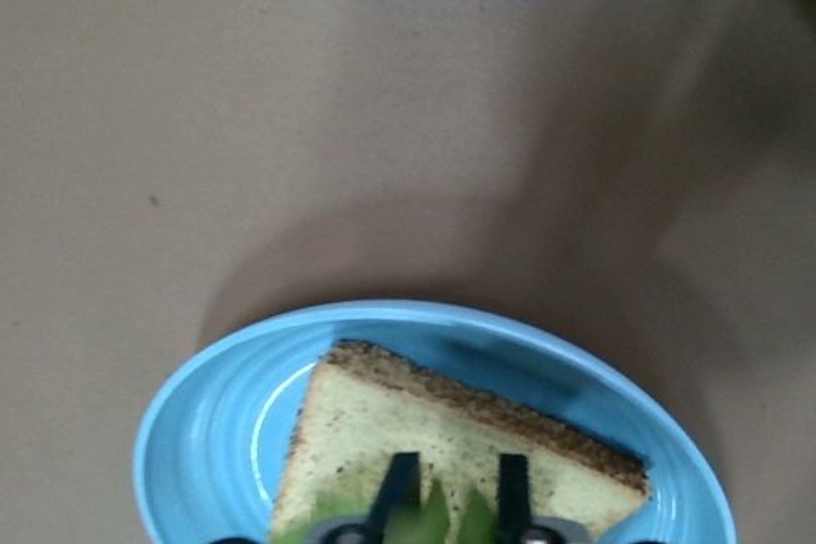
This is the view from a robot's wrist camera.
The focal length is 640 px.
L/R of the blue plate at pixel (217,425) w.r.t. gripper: left
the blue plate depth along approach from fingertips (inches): 2.1
